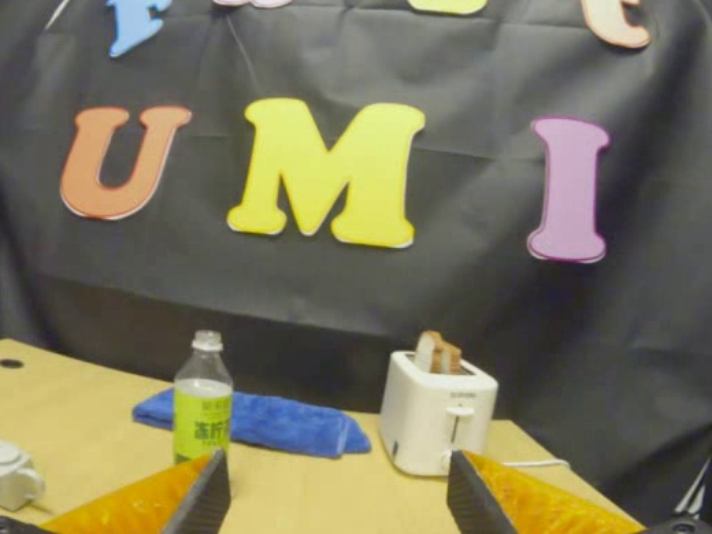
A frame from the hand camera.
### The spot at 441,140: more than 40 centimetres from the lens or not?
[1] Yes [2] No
1

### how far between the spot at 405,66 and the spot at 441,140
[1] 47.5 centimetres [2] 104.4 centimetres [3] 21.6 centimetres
3

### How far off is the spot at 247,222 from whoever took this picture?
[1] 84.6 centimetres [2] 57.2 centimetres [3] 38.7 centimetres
1

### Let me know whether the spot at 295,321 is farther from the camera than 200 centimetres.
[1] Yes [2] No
2

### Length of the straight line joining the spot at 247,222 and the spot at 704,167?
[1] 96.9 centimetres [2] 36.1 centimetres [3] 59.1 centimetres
1

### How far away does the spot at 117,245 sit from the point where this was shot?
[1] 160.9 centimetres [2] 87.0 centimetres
2

